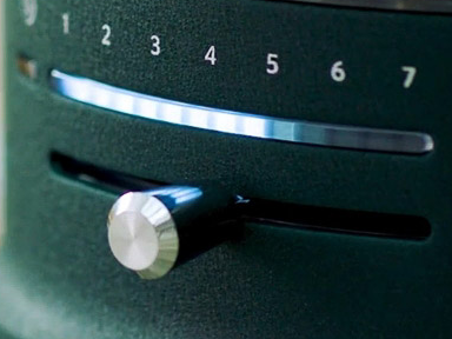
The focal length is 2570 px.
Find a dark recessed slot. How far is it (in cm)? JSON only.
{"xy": [260, 205], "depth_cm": 45.9}
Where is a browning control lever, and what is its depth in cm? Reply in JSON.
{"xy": [168, 226], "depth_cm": 44.6}
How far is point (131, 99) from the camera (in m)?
0.47
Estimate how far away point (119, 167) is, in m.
0.47
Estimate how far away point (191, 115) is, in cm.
46.0
